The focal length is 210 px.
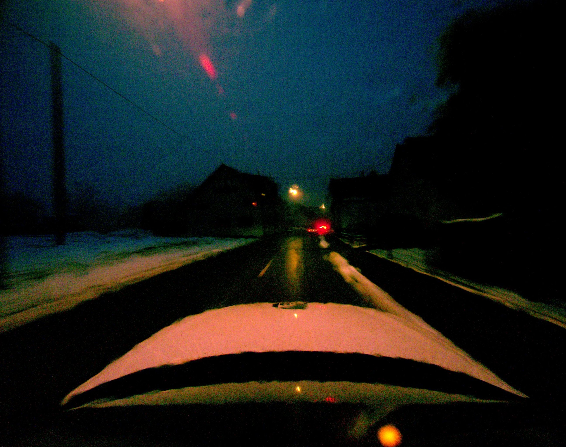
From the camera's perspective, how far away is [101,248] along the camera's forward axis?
926 cm

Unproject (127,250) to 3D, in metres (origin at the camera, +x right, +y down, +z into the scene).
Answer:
(-6.50, 1.13, 8.65)

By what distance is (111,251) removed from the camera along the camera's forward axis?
8.35 metres

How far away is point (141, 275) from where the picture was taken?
6028 millimetres

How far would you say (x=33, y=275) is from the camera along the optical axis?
505cm

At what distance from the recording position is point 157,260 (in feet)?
26.0

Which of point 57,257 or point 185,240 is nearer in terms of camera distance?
point 57,257

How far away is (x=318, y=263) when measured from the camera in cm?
815

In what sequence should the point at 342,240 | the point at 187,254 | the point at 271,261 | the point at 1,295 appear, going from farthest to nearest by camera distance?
the point at 342,240 → the point at 187,254 → the point at 271,261 → the point at 1,295

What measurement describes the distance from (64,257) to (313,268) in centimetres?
819

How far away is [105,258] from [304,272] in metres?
6.72

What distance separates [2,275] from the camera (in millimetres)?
4897

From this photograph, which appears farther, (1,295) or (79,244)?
(79,244)

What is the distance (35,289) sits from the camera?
14.5 ft

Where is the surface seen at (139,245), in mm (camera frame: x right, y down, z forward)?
(-7085, 1102, 10155)

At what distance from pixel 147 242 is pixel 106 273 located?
243 inches

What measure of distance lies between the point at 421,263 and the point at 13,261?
41.0ft

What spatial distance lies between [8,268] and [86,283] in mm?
2528

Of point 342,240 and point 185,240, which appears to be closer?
point 185,240

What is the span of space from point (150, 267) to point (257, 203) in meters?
22.3

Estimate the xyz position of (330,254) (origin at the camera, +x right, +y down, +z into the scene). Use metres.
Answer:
(1.90, 1.38, 9.18)

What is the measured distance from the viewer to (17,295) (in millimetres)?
4025

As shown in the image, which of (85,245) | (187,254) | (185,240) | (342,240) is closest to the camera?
(187,254)
